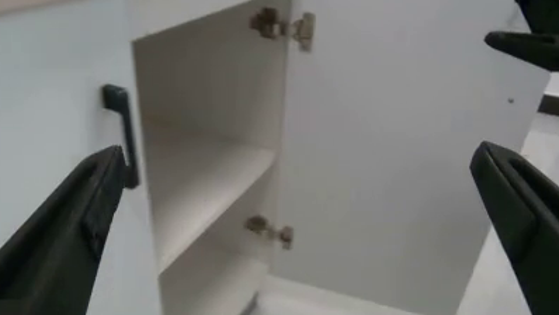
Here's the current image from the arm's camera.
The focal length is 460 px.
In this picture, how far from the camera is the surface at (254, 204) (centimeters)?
roughly 93.0 cm
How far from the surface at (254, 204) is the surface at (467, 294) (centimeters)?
roughly 61.1 cm
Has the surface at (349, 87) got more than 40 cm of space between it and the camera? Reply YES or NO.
YES
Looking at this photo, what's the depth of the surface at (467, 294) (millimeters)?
roughly 1138 mm
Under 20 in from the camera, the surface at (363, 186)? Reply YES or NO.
NO
